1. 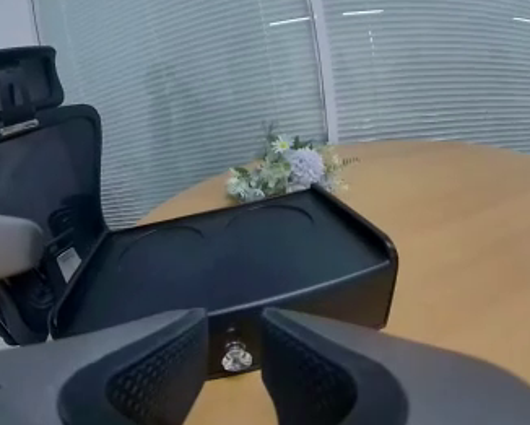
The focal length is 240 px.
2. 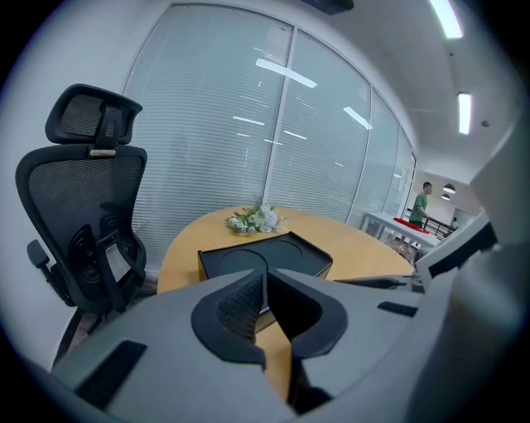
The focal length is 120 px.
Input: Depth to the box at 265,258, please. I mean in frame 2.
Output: Estimated at 21.9 centimetres.
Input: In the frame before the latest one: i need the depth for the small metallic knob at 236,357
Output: The small metallic knob at 236,357 sits about 14.2 centimetres away.
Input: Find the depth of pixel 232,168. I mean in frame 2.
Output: It's about 73.1 centimetres away.
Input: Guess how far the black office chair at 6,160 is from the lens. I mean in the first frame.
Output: That's 35.2 centimetres.
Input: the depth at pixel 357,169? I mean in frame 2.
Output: Pixel 357,169 sits about 110.1 centimetres away.
